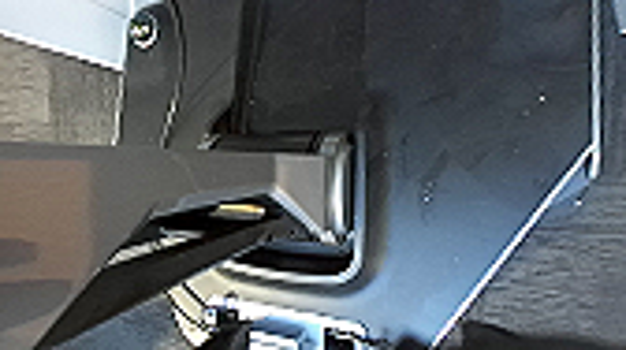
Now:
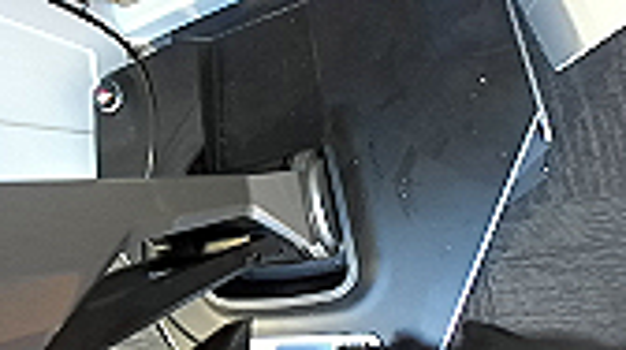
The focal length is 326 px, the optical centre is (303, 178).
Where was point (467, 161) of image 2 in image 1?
[501, 180]
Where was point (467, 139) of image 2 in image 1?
[507, 157]
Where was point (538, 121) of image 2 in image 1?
[589, 153]
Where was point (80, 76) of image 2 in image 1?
[116, 0]
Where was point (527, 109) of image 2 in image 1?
[580, 140]
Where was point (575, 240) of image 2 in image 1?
[582, 272]
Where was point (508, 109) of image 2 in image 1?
[560, 135]
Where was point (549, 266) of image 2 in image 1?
[548, 291]
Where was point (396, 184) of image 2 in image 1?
[421, 186]
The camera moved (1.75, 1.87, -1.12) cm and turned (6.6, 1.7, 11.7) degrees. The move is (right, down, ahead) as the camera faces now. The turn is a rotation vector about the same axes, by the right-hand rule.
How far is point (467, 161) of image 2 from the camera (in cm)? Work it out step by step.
In image 1: (501, 180)
Lens distortion: small
Corrected for the turn = (501, 180) rotated by (-6.6, -1.7, -11.7) degrees = (488, 178)
Disparity in x = 488 - 467 = 21 px
Pixels from centre = 488 - 303 = 185 px
Depth = (focal length * move right - pixels from centre * move ahead) / disparity = (326 * 1.75 - 185 * (-1.12)) / 21 = (570.5 - (-207.2)) / 21 = 777.7 / 21 = 37.0 cm
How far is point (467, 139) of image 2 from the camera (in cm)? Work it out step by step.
In image 1: (507, 157)
Lens distortion: small
Corrected for the turn = (507, 157) rotated by (-6.6, -1.7, -11.7) degrees = (488, 155)
Disparity in x = 488 - 467 = 21 px
Pixels from centre = 488 - 303 = 185 px
Depth = (focal length * move right - pixels from centre * move ahead) / disparity = (326 * 1.75 - 185 * (-1.12)) / 21 = (570.5 - (-207.2)) / 21 = 777.7 / 21 = 37.0 cm
